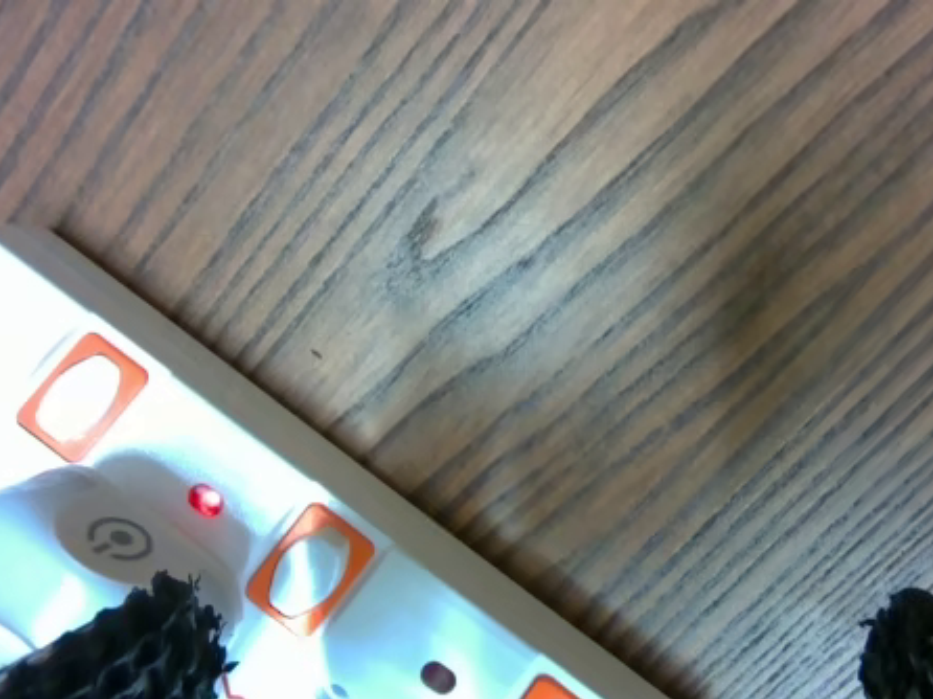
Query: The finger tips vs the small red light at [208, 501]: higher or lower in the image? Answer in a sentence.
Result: The finger tips are lower in the image.
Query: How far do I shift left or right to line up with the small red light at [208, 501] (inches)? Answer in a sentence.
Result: The left-right offset of the small red light at [208, 501] with respect to the end effector is 2.5 in left.
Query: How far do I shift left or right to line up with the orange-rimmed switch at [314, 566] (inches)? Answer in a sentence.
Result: The left-right offset of the orange-rimmed switch at [314, 566] with respect to the end effector is 1.8 in left.
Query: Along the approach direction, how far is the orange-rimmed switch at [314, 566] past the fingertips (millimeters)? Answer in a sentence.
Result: Looking down the gripper's axis, the fingertips are behind the orange-rimmed switch at [314, 566] by 27 mm.
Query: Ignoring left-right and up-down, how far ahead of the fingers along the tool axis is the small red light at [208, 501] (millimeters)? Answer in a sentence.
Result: Along the gripper's pointing direction, the small red light at [208, 501] lies ahead of the fingertips by 31 mm.
